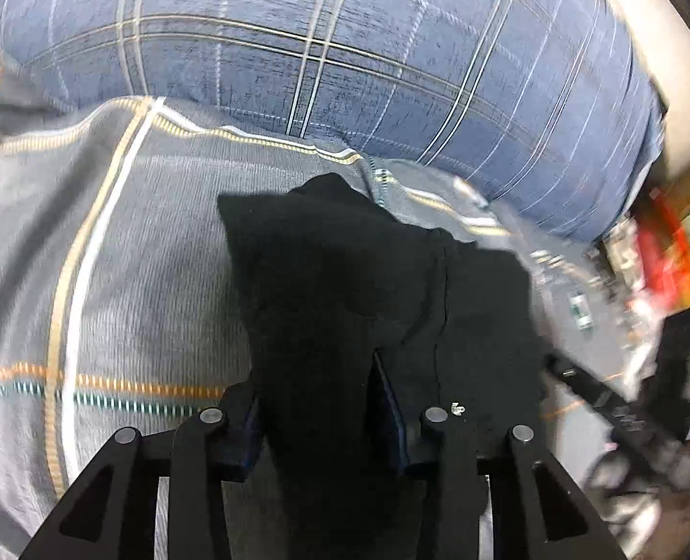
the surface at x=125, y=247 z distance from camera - 14 cm
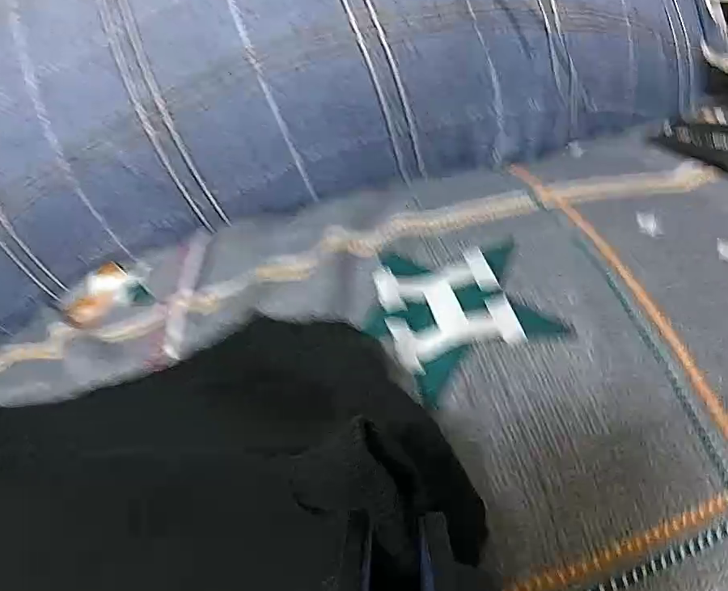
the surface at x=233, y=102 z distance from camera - 33 cm
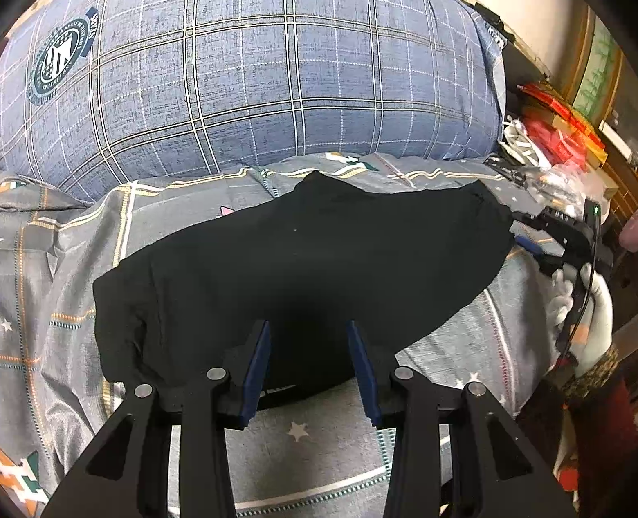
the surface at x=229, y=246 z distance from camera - 21 cm
